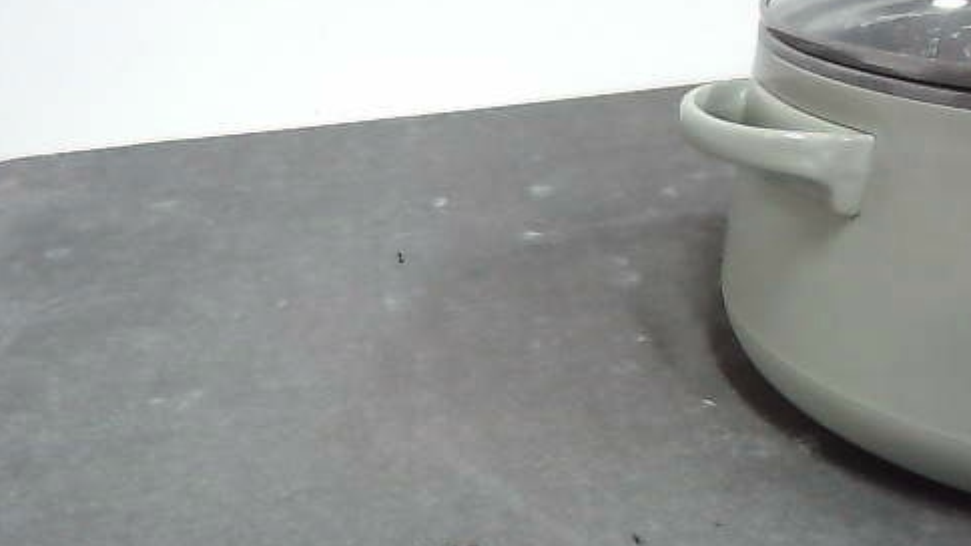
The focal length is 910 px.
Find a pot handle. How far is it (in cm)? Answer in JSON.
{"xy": [807, 147], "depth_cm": 26.6}
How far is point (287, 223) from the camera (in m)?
0.574
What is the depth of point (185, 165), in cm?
69.6
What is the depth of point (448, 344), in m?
0.427
